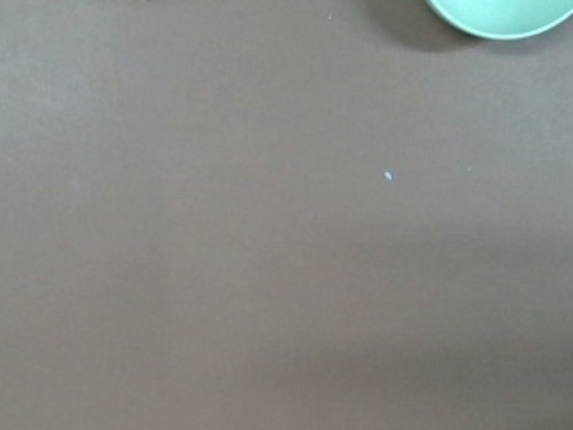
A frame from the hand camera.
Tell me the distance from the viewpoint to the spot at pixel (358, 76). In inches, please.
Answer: 22.9 in.
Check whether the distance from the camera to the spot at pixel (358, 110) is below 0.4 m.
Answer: No.
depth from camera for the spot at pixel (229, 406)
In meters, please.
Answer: 0.595 m.
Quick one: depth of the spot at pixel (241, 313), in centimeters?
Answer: 58.9 cm.
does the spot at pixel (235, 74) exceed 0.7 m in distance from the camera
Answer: No.
